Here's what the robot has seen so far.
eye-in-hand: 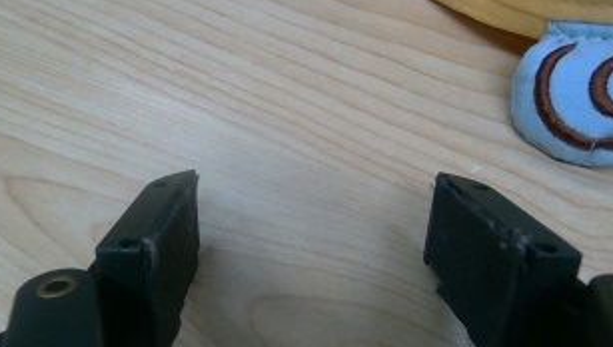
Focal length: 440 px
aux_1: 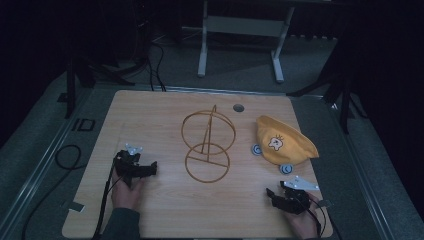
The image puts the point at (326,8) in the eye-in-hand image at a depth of 0.158 m.
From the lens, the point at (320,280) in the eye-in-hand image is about 0.105 m away.
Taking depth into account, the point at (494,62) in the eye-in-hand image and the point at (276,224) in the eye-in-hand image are 0.092 m apart.
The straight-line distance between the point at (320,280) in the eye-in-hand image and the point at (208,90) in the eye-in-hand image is 0.068 m.
